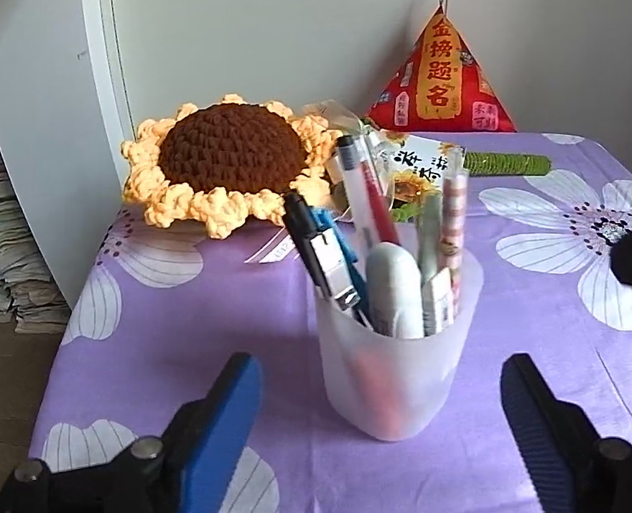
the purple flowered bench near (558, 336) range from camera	266 mm.
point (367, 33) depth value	607 mm.
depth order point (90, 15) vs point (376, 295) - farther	Point (90, 15).
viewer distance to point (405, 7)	581 mm.
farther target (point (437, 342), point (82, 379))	Point (82, 379).
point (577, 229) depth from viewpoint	355 mm.
